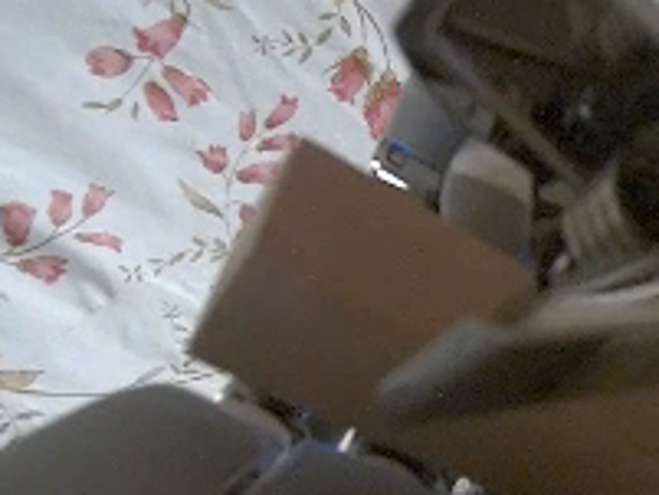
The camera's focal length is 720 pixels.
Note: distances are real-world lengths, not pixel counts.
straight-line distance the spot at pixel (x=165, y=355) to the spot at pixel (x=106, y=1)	22.7 cm
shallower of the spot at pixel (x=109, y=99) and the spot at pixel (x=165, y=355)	the spot at pixel (x=109, y=99)
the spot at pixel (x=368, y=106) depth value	46.2 cm
